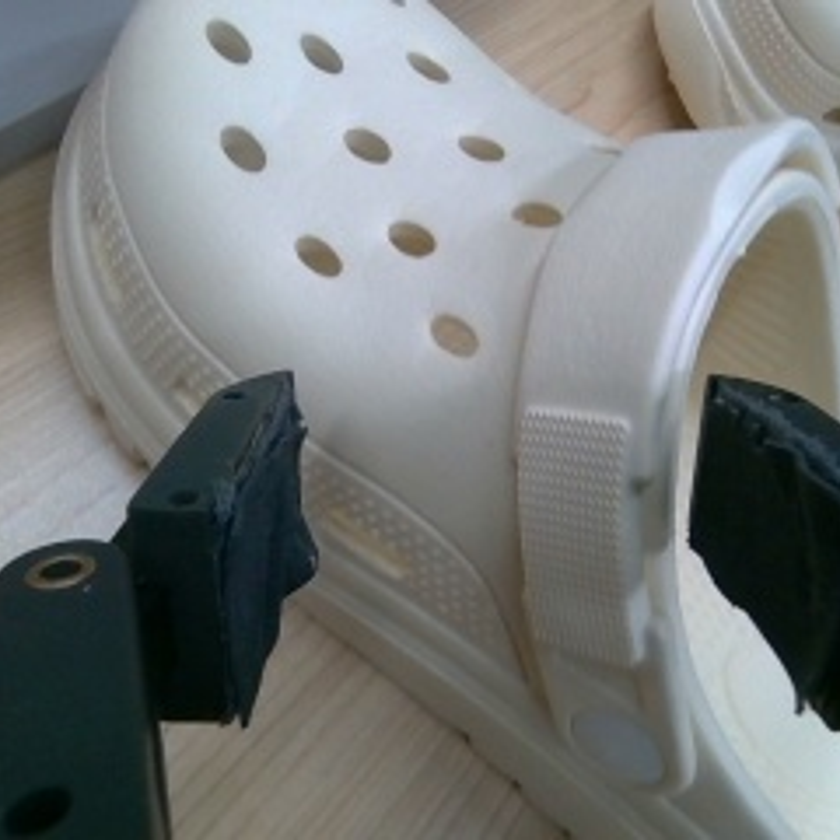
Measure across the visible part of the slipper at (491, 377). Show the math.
Physical span ≈ 14.4 cm
Edge pixels: (491, 64), (491, 761)
Apparent span = 761 - 64 = 697 px
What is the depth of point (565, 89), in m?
0.259
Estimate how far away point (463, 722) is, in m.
0.158
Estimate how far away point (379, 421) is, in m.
0.125
